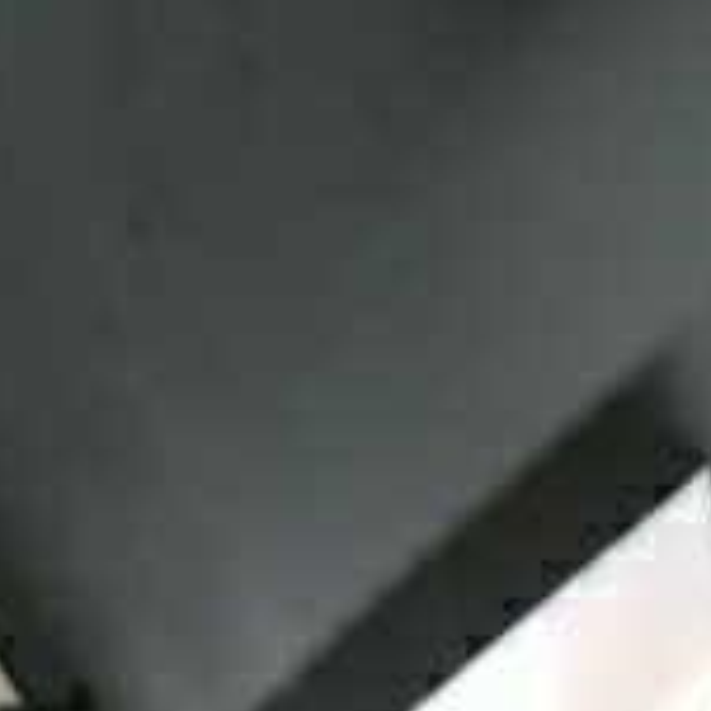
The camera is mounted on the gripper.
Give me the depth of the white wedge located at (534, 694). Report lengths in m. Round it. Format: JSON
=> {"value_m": 0.16}
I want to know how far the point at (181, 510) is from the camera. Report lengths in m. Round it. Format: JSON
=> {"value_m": 0.16}
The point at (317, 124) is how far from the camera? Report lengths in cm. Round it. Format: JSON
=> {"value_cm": 14}
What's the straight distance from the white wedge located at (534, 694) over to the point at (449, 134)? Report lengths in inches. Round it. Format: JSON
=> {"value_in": 3}
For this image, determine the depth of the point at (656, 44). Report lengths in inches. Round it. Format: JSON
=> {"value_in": 5}
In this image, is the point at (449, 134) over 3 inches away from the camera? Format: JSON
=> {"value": true}
